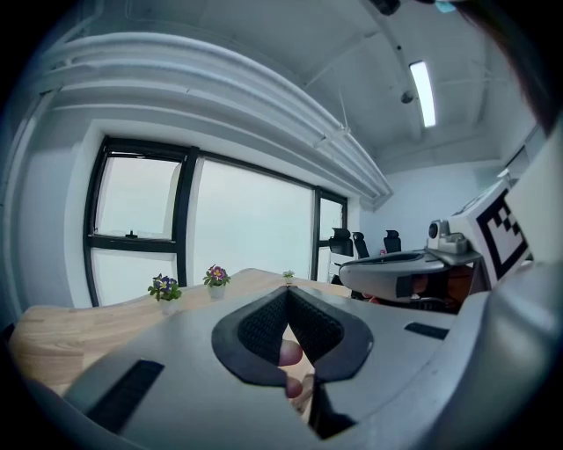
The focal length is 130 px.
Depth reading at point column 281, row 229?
5.4 feet
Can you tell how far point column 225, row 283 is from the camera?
1.9 feet
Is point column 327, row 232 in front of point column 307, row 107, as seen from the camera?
No
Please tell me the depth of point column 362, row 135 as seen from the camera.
7.9 feet
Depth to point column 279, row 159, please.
4.1 feet
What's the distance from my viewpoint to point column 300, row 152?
4.6 feet
